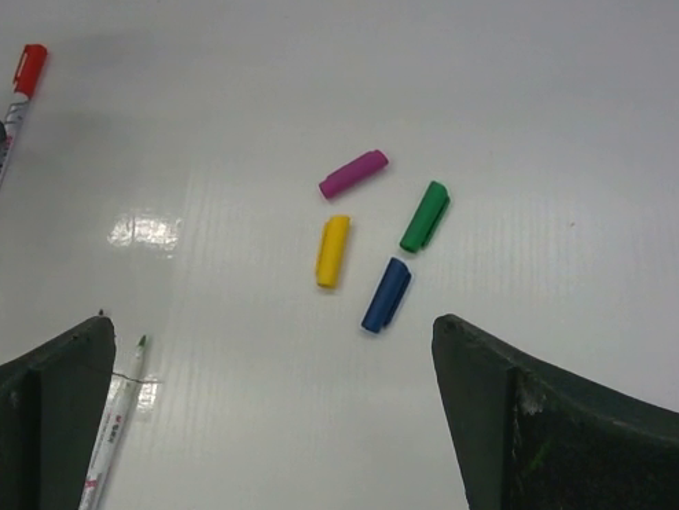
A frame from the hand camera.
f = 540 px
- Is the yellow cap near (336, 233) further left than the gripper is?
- no
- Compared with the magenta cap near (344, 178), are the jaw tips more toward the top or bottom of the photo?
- bottom
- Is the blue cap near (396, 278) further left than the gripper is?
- no
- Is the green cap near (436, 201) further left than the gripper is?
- no
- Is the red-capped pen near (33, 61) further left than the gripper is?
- yes
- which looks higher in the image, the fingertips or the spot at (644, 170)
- the spot at (644, 170)
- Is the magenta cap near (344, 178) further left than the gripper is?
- no
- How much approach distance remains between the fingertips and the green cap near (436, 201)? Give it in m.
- around 0.137m
